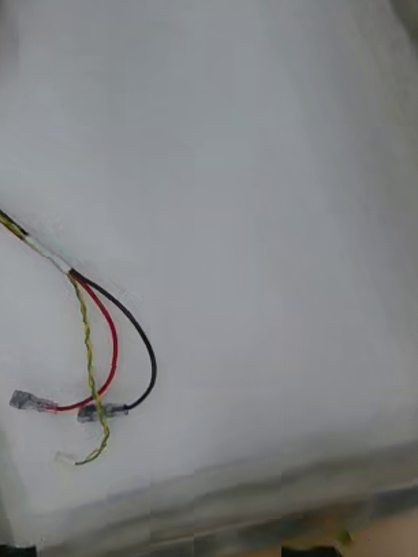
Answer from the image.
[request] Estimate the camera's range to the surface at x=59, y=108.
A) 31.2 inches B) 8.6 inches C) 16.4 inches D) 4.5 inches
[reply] B) 8.6 inches
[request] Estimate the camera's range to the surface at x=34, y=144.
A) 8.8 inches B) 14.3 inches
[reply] A) 8.8 inches
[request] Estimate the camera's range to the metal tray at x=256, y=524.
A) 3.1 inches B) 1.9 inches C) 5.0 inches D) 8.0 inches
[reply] D) 8.0 inches
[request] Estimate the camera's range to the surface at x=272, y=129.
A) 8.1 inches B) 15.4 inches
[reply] A) 8.1 inches
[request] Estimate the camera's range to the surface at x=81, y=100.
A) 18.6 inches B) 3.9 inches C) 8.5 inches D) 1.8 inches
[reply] C) 8.5 inches
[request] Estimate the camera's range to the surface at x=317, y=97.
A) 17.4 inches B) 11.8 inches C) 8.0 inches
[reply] C) 8.0 inches
